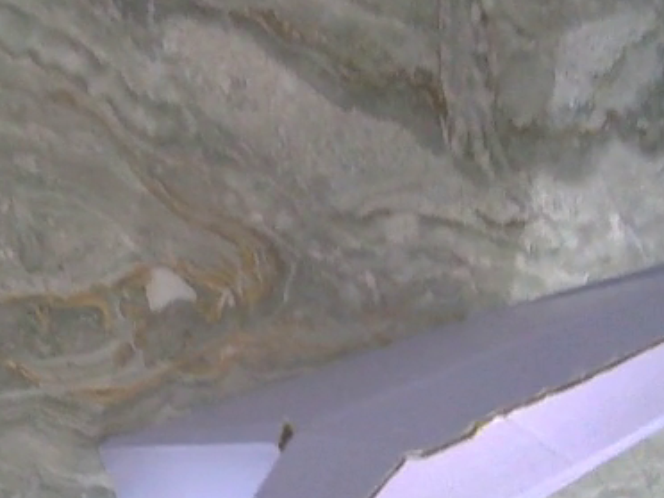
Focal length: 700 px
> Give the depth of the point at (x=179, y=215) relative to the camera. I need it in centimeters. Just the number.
30.2
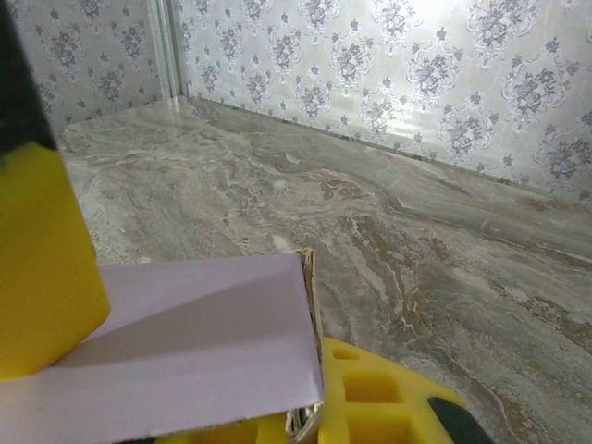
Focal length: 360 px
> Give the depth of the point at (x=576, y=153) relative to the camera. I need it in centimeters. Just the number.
40.2
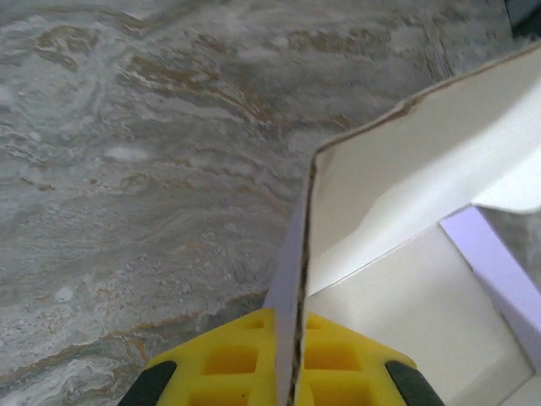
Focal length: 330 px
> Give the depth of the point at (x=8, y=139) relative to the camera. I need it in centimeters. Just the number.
25.5
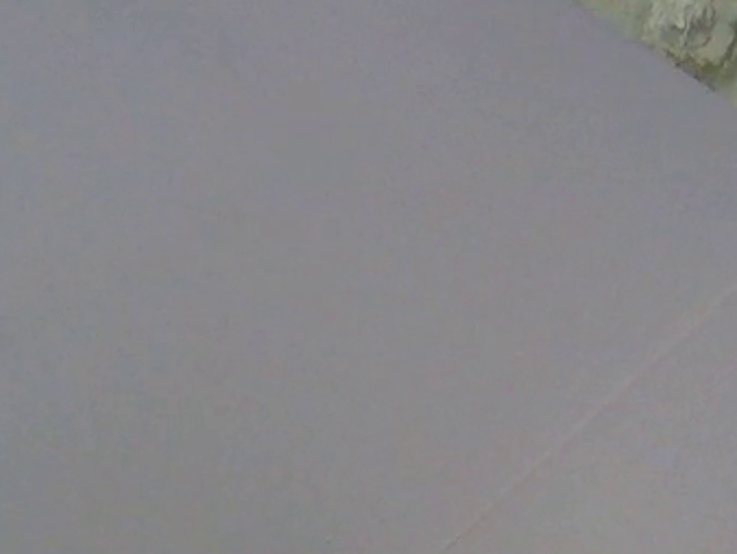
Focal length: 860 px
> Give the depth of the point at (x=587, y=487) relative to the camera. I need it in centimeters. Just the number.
12.5
